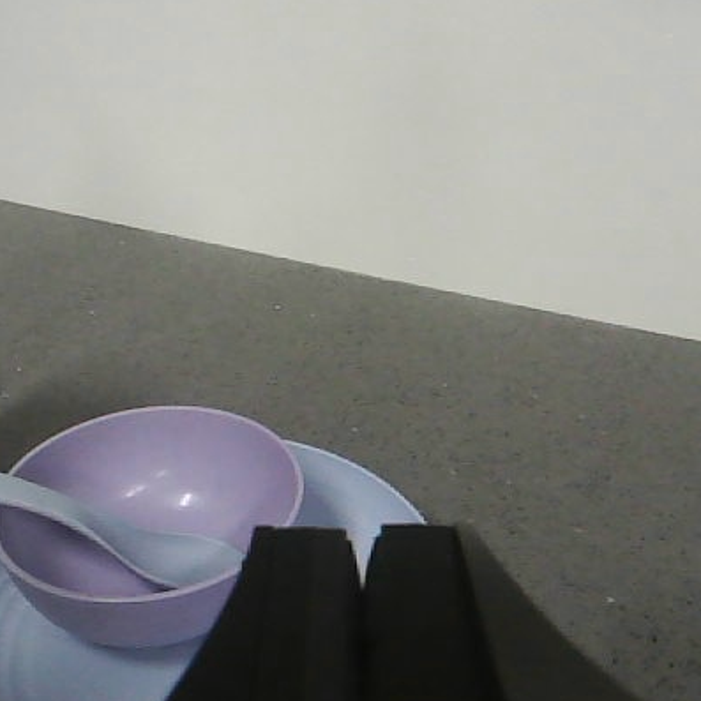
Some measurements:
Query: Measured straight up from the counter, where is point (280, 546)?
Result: 23.5 centimetres
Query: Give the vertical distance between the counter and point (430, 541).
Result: 23.3 centimetres
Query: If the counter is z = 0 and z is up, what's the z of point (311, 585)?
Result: 23.7 centimetres
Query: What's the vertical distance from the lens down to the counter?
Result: 30.9 centimetres
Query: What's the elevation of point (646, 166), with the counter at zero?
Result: 12.4 centimetres
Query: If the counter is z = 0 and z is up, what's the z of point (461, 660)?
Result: 23.8 centimetres
